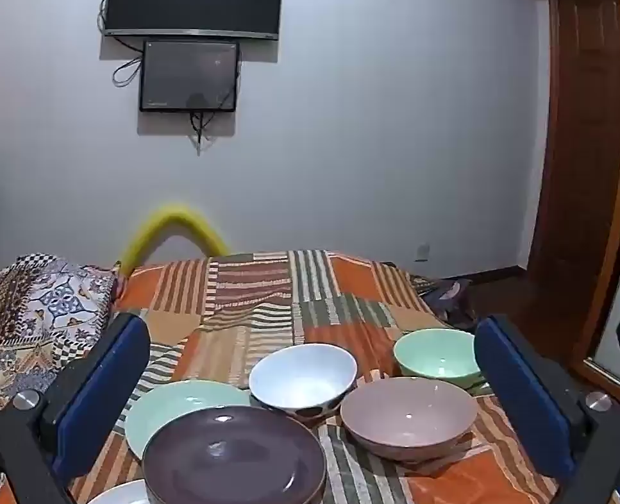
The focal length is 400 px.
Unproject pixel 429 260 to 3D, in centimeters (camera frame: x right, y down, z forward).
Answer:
(67.6, 5.8, 217.7)

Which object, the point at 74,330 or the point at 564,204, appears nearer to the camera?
the point at 74,330

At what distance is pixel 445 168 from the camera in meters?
2.01

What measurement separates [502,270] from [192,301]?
7.191 feet

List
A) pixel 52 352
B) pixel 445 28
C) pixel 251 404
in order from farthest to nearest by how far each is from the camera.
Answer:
pixel 445 28 > pixel 52 352 > pixel 251 404

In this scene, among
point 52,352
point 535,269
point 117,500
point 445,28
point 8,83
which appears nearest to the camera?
point 117,500

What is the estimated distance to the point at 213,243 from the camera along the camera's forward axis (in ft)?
5.56

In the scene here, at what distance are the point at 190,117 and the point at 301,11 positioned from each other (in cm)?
68.2

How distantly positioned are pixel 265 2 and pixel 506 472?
168.6 centimetres

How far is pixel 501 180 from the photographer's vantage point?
2.18 m

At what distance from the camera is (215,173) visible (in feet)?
5.34

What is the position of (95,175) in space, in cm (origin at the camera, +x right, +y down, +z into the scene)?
(-90.3, -29.8, 145.7)

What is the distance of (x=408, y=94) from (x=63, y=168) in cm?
164.4

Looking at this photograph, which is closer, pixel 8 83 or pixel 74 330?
pixel 74 330

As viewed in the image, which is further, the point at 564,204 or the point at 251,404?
the point at 564,204

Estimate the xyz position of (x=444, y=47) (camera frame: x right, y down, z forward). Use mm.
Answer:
(706, -1053, 1773)

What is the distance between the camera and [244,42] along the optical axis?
1477 millimetres

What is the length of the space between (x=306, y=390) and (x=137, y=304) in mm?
482

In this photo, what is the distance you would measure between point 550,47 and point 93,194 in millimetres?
2673

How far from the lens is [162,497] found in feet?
1.01

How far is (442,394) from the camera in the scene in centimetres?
46.3

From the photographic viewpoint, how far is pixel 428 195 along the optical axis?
6.653 ft

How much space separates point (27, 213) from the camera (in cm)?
139.1
